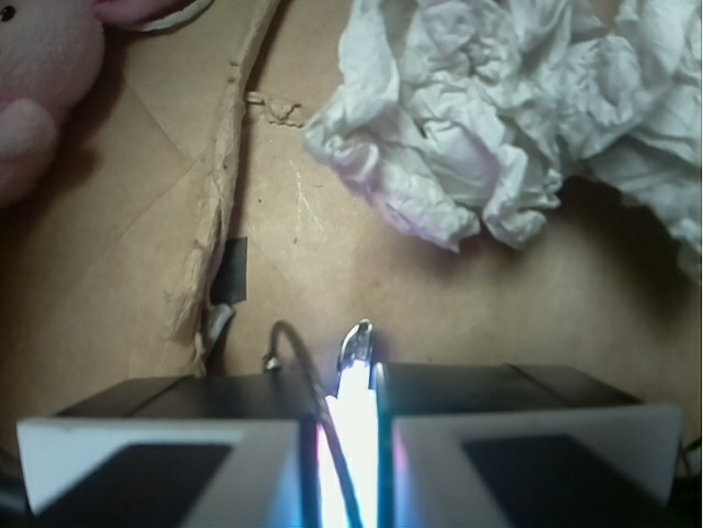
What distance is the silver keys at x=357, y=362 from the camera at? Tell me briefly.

Roughly 7.1 centimeters from the viewpoint.

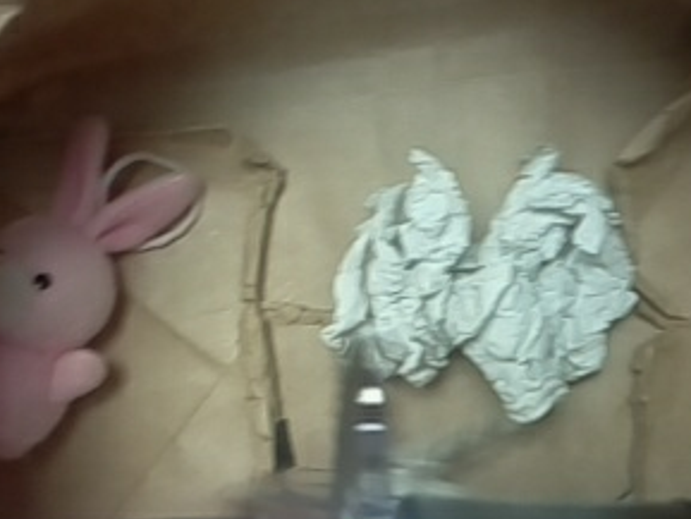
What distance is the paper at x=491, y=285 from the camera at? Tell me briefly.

Roughly 19.1 centimeters from the viewpoint.

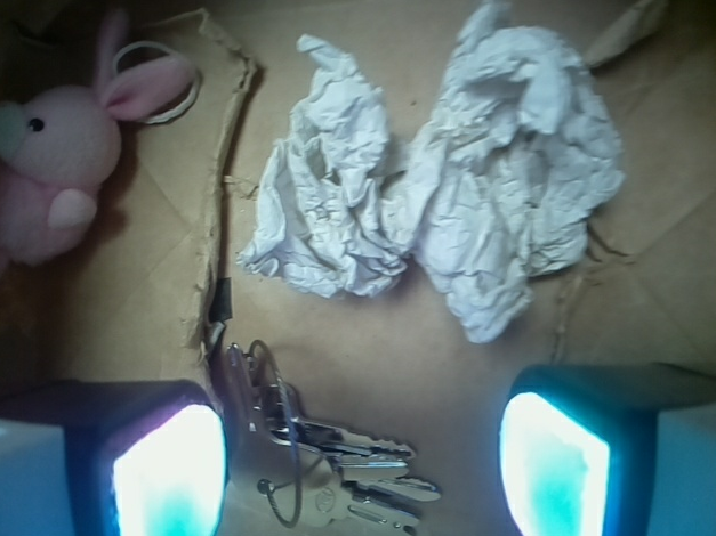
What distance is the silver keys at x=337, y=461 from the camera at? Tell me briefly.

Roughly 11.2 centimeters from the viewpoint.

